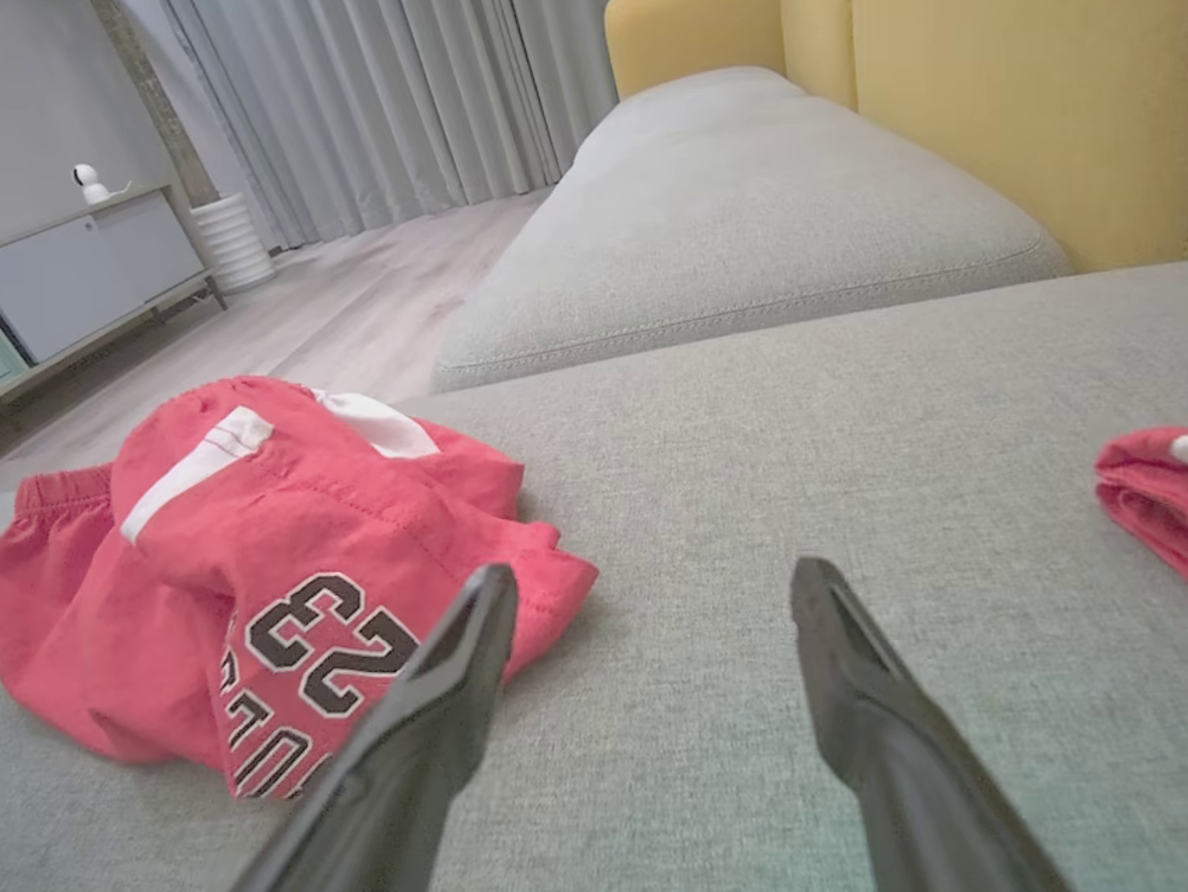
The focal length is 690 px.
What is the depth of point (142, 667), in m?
0.195
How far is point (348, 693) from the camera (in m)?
0.178
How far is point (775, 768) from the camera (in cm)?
16.0
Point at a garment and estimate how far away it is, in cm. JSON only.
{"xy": [253, 569], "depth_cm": 18.6}
